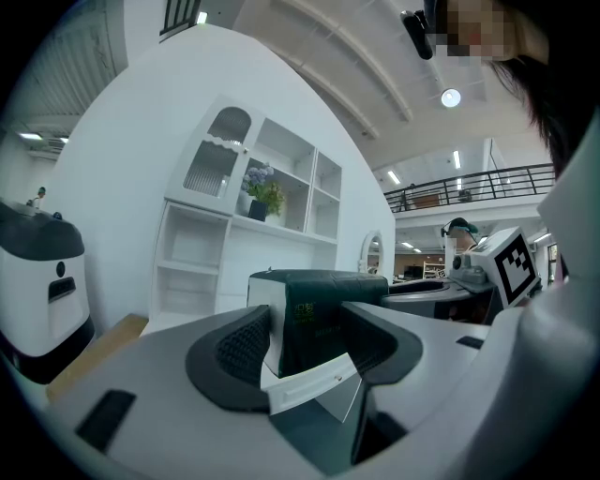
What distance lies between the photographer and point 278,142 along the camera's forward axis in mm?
881

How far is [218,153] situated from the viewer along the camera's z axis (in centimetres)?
53.7

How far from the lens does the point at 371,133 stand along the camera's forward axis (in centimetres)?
453.0

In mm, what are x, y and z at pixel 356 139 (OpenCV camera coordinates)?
(2115, -3779, 4545)

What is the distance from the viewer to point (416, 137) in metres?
3.669

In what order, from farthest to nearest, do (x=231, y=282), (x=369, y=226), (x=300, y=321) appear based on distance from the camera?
(x=369, y=226) → (x=231, y=282) → (x=300, y=321)

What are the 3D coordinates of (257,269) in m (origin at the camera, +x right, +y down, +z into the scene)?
(-0.278, 0.199, 0.868)

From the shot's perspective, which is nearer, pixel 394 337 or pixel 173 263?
pixel 394 337

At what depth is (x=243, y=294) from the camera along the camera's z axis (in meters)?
0.804

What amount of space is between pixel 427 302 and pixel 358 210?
1.637 meters

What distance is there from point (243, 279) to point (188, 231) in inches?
16.56

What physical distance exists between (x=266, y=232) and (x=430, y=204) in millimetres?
5130

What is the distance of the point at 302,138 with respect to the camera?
0.831 m

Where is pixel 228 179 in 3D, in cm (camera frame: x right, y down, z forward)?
(-32.4, -26.3, 56.5)

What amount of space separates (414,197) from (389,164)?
5.517ft

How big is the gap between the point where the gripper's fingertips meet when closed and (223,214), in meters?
0.587

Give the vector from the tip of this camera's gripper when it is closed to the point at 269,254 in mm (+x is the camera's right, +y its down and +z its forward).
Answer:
(-217, 54, 813)

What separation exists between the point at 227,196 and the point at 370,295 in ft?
2.074

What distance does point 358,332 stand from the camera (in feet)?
0.232

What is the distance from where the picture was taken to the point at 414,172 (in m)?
4.634

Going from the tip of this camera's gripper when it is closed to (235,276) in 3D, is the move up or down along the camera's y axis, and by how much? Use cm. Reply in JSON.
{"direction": "down", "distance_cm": 17.2}

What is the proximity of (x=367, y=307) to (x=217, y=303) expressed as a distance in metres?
0.661

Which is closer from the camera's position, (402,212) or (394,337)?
(394,337)

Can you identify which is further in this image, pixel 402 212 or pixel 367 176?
pixel 402 212

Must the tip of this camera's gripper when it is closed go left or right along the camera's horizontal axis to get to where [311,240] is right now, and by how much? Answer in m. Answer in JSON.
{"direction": "right", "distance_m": 0.063}

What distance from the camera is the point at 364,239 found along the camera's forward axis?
163.2 centimetres

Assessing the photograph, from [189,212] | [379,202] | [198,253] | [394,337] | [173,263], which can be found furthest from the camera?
[379,202]
